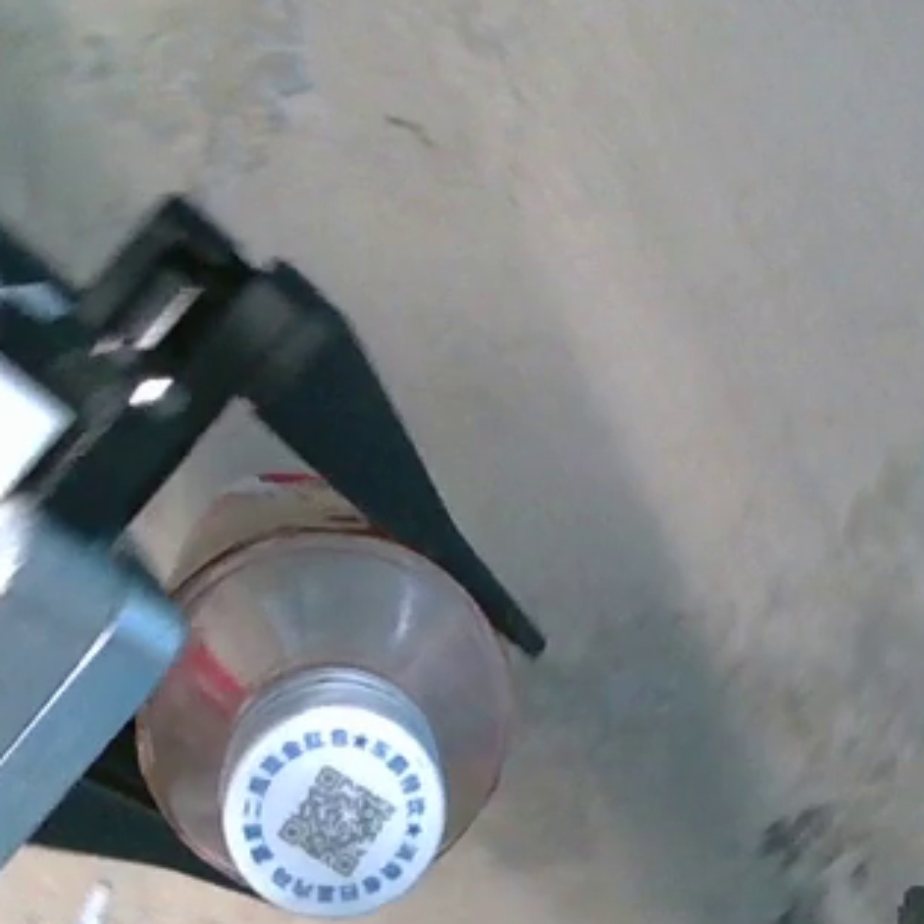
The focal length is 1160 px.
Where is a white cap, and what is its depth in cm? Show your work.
Pixel: (339, 810)
Opposite edges: (333, 669), (333, 916)
Size in the image = 916 - 669 = 247 px
Physical size ~ 3.3 cm
Distance from the camera = focal length * physical size / size in the image = 1160 * 3.3 / 247 = 15.5 cm
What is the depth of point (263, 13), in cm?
50.6
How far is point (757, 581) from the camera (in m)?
0.448
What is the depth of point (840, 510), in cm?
46.9
